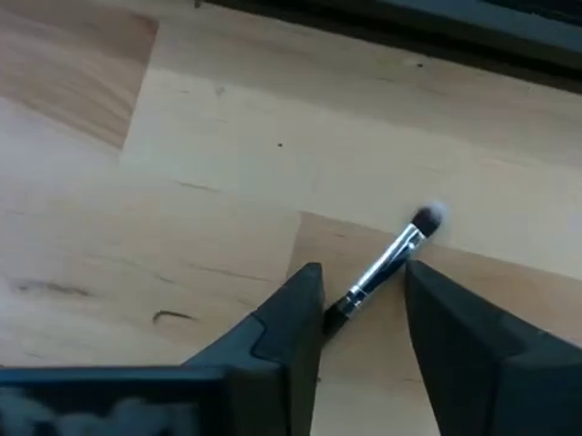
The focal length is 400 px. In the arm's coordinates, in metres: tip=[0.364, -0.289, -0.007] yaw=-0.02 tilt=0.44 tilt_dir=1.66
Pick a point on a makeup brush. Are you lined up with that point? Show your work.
Makeup brush: pixel (422, 228)
Where the gripper would land: (370, 281)
Gap right in the picture ≈ 0.013 m
Gap up in the picture ≈ 0.014 m
Picture right, in the arm's axes = (cos(yaw), sin(yaw)) = (cos(-0.02), sin(-0.02)) = (1.000, -0.020)
Picture up, in the arm's axes = (-sin(yaw), cos(yaw)) = (0.020, 1.000)
Move = gap right * picture right + gap up * picture up = 0.013 * (1.000, -0.020) + 0.014 * (0.020, 1.000) = (0.013, 0.014) m
New position = tip + move = (0.364, -0.289) + (0.013, 0.014) = (0.377, -0.275) m
Distance to move = sqrt(0.013^2 + 0.014^2) = 0.019 m
Lined up (within 0.02 m)? 0.019 < 0.02, so yes
